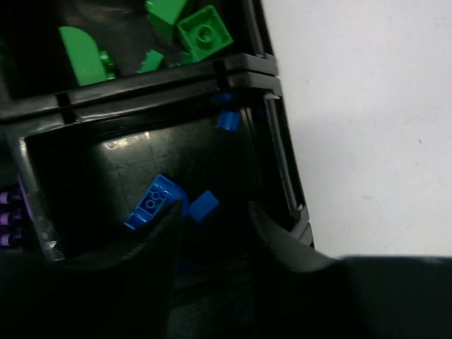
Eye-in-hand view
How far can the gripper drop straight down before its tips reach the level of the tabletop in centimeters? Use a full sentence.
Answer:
To bring its tips level with the tabletop, the hand must descend 9.8 cm.
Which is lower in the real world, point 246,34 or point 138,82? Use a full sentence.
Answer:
The one that's lower is point 246,34.
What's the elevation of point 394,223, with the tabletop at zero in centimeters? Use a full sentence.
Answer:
Relative to the tabletop, the height of point 394,223 is 0.0 cm.
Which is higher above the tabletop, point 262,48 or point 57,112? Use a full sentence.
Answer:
The one that's higher is point 57,112.
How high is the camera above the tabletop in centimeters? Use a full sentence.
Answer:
The lens's height over the tabletop is 24.4 cm.
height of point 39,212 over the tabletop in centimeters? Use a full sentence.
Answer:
Relative to the tabletop, the height of point 39,212 is 8.1 cm.
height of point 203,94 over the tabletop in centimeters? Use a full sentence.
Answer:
Measured up from the tabletop, point 203,94 is at 7.7 cm.
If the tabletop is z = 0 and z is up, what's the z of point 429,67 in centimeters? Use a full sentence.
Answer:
Point 429,67 is 0.0 cm above the tabletop.
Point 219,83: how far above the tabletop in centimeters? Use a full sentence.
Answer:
Measured up from the tabletop, point 219,83 is at 7.8 cm.
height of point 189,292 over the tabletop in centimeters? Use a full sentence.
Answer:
Measured up from the tabletop, point 189,292 is at 8.0 cm.
